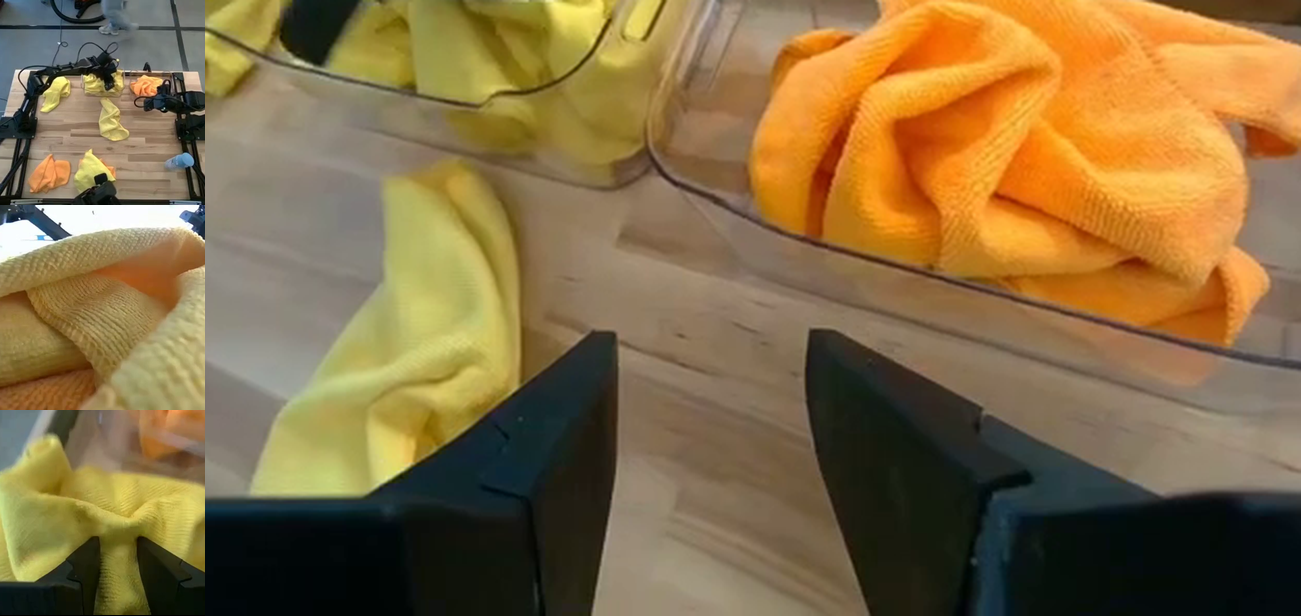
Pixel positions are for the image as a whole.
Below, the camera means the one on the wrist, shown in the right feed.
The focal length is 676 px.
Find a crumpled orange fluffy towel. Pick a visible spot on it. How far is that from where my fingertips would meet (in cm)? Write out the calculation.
Where the fingertips would meet: at (722, 357), depth: about 10.9 cm
Crumpled orange fluffy towel: at (1019, 106), depth: about 22.1 cm
Forward = object depth - fingertip depth = 22.1 - 10.9 = 11.2 cm
Right of the fingertips: about 10.9 cm
Down from the fingertips: about -6.4 cm
Total distance = sqrt(forward^2 + right^2 + down^2) = sqrt(11.2^2 + 10.9^2 + (-6.4)^2) = 16.9 cm
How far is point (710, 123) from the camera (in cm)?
36.3
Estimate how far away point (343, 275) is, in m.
0.391
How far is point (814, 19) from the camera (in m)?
0.371
